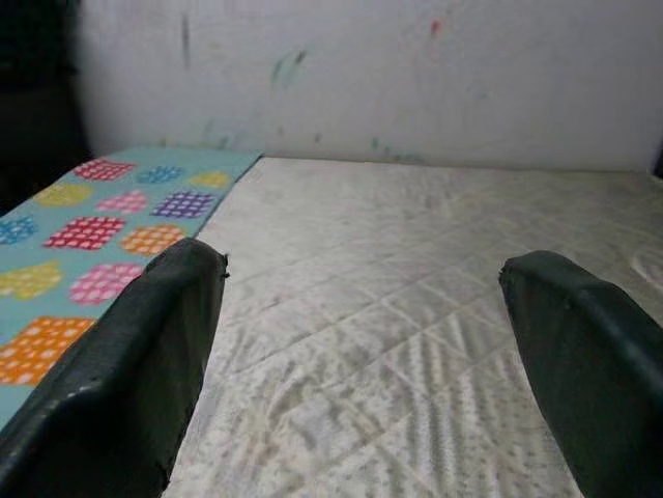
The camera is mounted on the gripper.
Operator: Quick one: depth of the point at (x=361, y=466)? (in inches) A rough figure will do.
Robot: approx. 18 in
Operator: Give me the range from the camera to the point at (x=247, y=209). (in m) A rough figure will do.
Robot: approx. 1.03 m
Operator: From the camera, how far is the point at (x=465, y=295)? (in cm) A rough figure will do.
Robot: approx. 74 cm
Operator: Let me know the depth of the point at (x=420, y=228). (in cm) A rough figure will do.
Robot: approx. 95 cm
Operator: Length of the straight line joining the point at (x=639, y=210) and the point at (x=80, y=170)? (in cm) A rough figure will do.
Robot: approx. 149 cm
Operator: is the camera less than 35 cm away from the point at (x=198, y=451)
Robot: no
